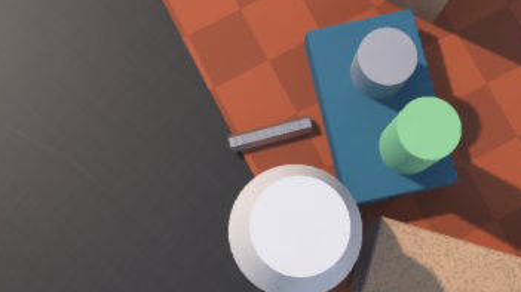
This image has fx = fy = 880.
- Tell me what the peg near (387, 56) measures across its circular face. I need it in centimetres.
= 2
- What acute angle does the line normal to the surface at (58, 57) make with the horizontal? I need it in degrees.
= 90
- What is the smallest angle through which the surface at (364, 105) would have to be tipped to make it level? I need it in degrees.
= 1
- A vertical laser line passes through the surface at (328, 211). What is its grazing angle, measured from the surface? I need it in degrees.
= 90
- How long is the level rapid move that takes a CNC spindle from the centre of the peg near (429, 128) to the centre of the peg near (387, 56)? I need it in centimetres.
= 3
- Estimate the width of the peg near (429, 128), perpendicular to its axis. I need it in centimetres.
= 2
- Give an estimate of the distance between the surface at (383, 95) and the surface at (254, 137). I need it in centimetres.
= 5
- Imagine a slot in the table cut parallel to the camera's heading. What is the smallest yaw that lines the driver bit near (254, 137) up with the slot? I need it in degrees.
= 72
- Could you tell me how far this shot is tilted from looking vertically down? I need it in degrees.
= 8
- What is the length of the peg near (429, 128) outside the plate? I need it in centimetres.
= 4
